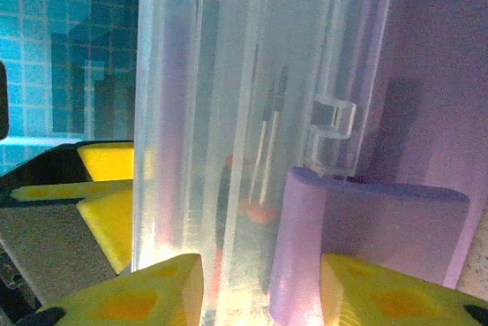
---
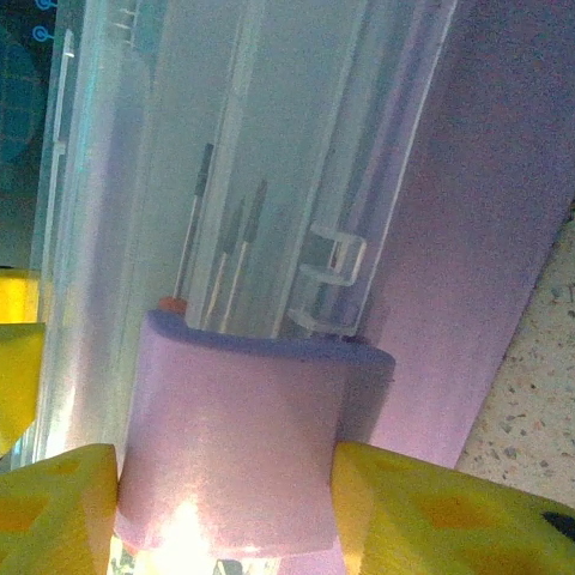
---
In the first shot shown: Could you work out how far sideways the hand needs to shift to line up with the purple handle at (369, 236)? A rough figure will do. Right: 0.03 m
